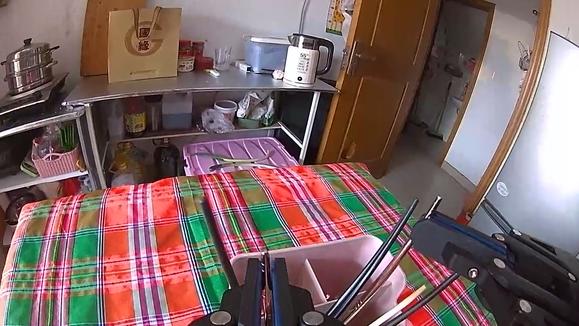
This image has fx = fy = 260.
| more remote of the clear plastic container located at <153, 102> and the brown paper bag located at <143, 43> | The clear plastic container. |
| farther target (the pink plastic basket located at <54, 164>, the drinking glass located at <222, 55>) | The drinking glass. |
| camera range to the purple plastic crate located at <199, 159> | 123.7 centimetres. |
